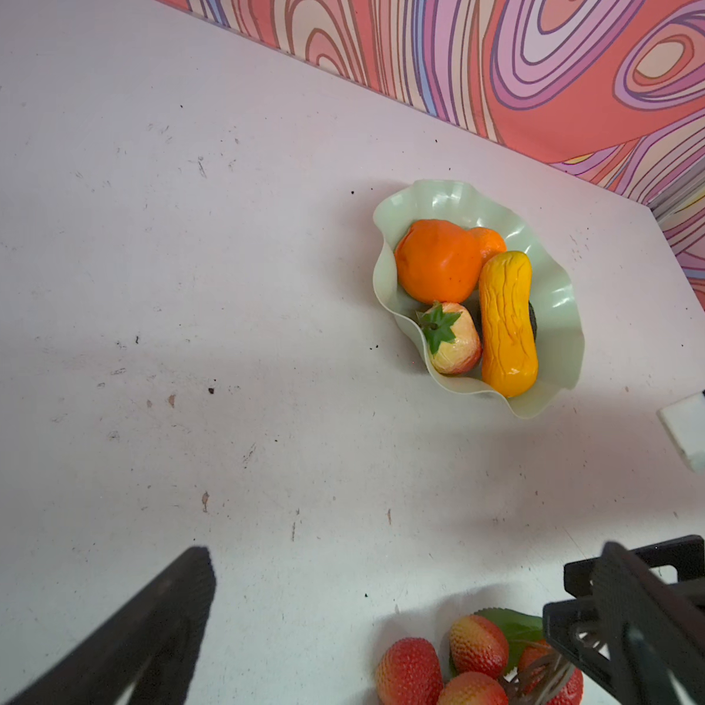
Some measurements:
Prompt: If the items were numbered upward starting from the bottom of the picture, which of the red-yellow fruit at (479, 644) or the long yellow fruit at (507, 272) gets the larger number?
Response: the long yellow fruit

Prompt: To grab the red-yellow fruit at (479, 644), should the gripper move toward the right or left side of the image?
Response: right

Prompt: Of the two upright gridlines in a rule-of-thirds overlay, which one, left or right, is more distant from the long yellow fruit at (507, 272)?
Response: left

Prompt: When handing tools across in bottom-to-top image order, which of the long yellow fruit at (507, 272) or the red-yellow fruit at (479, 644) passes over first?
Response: the red-yellow fruit

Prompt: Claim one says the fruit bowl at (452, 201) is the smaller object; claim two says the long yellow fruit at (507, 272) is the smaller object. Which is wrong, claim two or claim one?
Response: claim one

